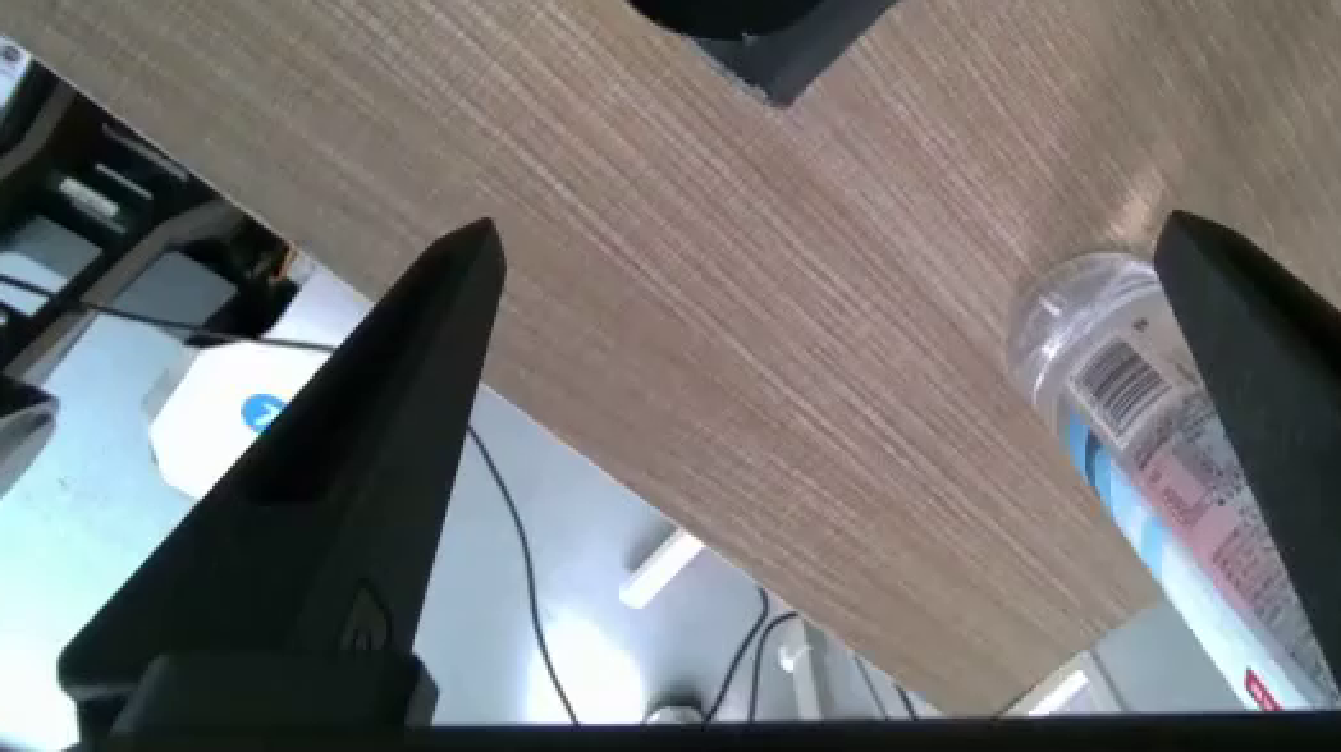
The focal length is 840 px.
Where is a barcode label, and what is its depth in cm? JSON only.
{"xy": [1124, 384], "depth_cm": 20.7}
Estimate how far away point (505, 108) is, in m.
0.223
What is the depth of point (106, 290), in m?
0.719
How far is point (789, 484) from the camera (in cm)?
28.4
